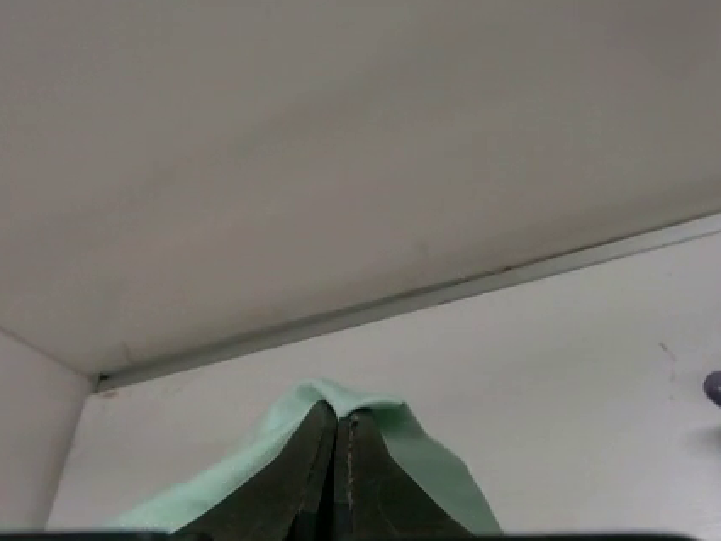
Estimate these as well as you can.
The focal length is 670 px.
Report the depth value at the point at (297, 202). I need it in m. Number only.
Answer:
0.729
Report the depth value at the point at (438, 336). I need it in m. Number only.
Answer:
0.762
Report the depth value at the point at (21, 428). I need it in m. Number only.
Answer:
0.955
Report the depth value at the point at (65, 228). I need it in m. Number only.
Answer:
0.788
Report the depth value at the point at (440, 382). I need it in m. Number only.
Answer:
0.723
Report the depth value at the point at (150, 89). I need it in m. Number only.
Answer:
0.629
